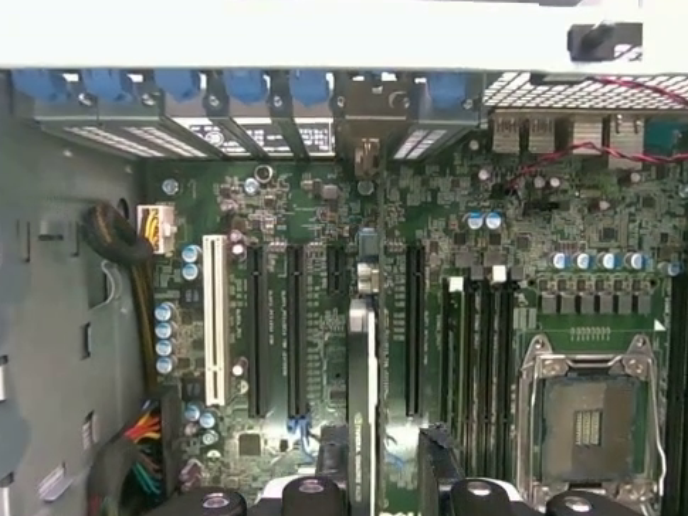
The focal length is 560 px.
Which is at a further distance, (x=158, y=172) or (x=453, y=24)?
(x=158, y=172)

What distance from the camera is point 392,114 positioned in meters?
0.177

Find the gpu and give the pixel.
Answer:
[361,404]

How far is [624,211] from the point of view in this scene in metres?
0.291

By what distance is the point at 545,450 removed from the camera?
295 millimetres

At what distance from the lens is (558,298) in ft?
0.954

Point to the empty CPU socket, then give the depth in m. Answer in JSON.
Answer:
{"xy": [599, 421], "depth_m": 0.295}

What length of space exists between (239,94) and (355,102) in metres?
0.036

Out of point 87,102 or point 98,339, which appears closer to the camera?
point 87,102

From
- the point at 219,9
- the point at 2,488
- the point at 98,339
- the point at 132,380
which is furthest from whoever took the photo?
the point at 132,380

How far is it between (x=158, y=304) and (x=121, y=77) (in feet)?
0.485

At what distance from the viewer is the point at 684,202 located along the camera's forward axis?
29.2cm

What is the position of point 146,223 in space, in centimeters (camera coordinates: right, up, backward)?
(-9.2, 1.6, -26.2)

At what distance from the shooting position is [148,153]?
0.262 m

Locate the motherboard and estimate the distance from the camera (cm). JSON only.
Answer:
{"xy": [575, 221], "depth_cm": 29.1}

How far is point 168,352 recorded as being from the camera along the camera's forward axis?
28.5 centimetres

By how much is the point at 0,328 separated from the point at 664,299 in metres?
0.304

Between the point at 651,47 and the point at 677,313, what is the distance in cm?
19.9

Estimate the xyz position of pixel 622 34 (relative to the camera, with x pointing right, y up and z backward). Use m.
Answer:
(0.071, 0.057, -0.140)

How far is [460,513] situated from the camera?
0.315 ft
